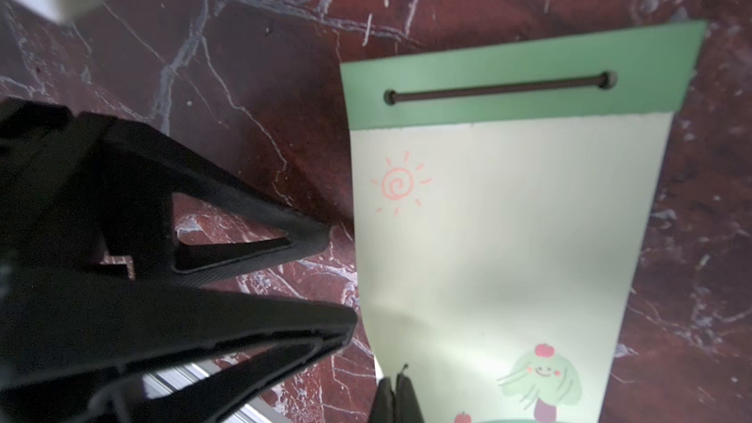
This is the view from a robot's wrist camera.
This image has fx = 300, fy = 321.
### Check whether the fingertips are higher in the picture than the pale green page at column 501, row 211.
No

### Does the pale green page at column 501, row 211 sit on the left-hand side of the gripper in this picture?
No

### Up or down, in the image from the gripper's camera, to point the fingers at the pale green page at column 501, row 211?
Up

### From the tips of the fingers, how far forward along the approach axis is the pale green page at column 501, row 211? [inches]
Approximately 1.2 inches

